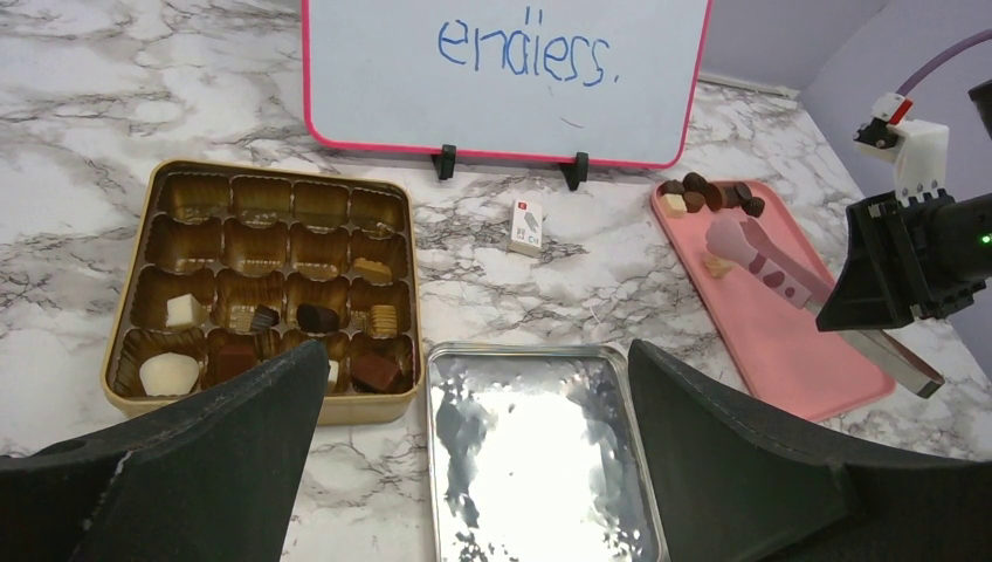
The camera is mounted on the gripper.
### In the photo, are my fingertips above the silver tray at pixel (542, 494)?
yes

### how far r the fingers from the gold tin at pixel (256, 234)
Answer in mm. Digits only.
283

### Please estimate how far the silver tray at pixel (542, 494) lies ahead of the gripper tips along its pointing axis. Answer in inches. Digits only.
1.7

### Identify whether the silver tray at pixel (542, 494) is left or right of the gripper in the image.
right

